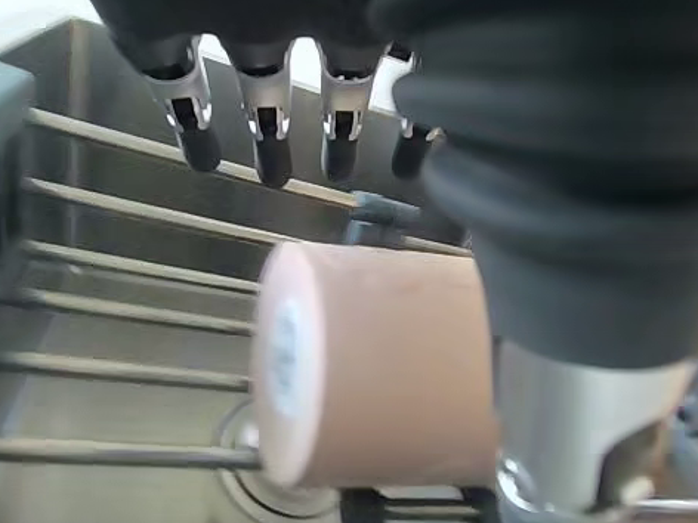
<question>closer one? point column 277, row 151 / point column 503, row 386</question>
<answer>point column 503, row 386</answer>
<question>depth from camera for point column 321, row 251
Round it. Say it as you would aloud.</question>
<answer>fifteen centimetres</answer>
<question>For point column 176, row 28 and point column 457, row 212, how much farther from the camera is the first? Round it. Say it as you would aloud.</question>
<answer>two centimetres</answer>
